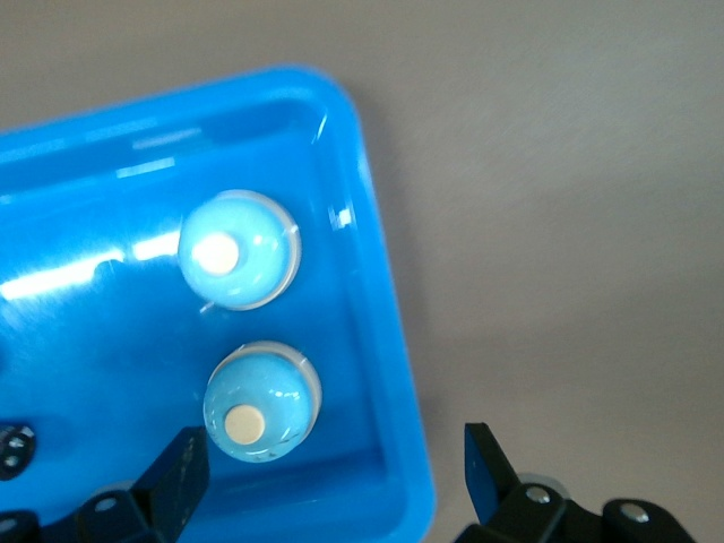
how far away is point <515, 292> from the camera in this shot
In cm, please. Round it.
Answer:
25 centimetres
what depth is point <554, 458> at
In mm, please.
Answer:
255 millimetres
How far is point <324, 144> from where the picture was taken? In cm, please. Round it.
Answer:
22 centimetres
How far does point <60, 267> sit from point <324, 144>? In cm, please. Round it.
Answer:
17 centimetres
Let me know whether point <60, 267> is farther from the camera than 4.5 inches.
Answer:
Yep
